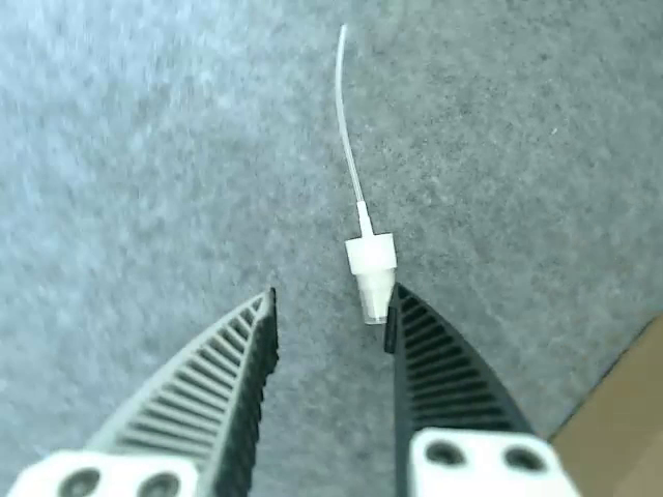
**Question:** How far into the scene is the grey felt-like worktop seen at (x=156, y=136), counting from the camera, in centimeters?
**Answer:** About 20.0 cm.

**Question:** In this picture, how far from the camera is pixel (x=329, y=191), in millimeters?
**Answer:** Close to 214 mm.

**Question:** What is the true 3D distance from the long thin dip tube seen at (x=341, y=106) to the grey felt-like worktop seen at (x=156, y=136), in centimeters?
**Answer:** ~8.3 cm

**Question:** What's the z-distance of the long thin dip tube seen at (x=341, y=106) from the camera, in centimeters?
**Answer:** It's about 21.7 cm away.

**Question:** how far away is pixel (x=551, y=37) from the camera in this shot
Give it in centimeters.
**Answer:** 24.1 cm from the camera.

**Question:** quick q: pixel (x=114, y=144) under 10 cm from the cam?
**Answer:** no

